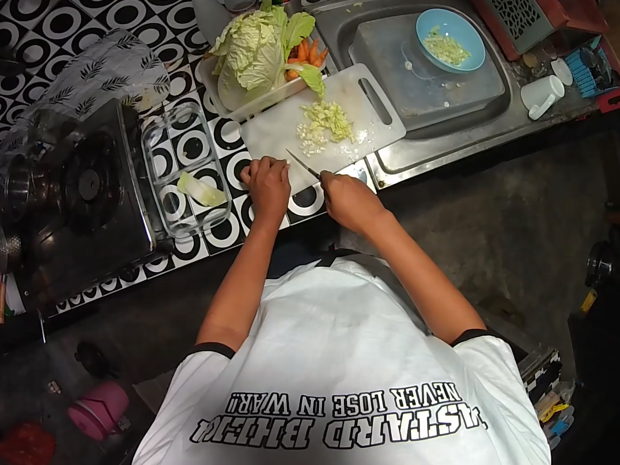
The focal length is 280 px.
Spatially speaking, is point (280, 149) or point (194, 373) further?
point (280, 149)

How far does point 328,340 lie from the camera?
0.303 meters

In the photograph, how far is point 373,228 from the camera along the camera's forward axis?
0.401 metres

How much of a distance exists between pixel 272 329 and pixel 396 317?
0.158 m

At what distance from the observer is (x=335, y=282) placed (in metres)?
0.428

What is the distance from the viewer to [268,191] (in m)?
0.507

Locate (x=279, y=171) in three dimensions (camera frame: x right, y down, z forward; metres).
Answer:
(-0.059, -0.117, 0.526)

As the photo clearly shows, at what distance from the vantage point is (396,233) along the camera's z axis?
0.393 meters

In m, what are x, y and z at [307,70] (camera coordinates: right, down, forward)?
(-0.004, -0.308, 0.468)

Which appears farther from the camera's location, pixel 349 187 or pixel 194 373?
pixel 349 187

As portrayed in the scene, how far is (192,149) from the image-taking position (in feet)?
1.911

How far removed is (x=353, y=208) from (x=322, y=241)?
97.2 centimetres

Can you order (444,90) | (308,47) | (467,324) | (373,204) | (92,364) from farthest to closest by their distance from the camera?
(92,364) > (444,90) > (308,47) > (373,204) > (467,324)

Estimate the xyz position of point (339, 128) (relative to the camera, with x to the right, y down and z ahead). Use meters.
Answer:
(0.063, -0.215, 0.553)

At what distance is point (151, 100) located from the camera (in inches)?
22.60

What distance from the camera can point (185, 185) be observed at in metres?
0.592

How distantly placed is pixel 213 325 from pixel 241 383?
13.7cm

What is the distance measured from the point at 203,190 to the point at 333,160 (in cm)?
29.3

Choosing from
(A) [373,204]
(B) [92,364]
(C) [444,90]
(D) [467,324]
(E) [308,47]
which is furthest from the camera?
(B) [92,364]

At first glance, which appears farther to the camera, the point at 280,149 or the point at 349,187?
the point at 280,149

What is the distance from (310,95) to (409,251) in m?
0.397

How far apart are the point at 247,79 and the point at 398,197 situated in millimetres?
1128

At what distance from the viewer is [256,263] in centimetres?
45.4
